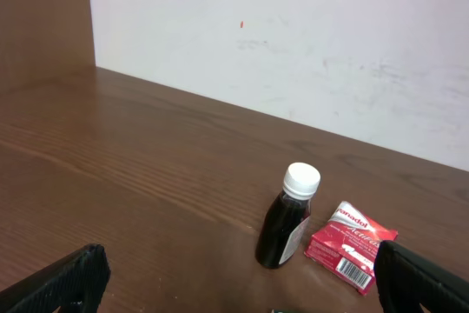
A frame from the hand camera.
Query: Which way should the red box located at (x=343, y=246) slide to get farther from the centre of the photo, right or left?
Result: right
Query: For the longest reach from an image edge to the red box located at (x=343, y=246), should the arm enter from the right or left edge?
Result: left
